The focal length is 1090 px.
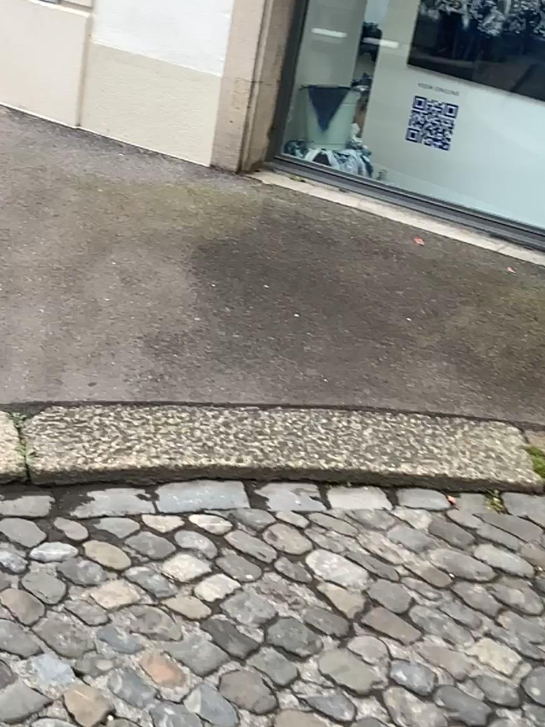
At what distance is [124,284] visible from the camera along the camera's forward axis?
3596 mm

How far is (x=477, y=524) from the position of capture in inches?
106

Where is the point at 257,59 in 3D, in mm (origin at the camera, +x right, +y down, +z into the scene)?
(-65, -1346, 4714)

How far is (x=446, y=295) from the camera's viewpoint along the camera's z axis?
389cm

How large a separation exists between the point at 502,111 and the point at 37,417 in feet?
8.73

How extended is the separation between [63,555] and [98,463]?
40 cm

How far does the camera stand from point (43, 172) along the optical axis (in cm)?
450

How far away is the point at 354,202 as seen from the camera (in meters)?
4.67

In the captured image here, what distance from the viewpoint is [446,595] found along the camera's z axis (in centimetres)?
242

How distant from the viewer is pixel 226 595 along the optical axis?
2303 mm

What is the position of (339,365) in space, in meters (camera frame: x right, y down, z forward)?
(0.20, 0.01, 3.30)

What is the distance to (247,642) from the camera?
2.18 meters

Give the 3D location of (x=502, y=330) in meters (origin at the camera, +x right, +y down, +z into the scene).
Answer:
(0.78, -0.11, 3.70)

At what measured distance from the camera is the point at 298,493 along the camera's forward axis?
8.92 ft
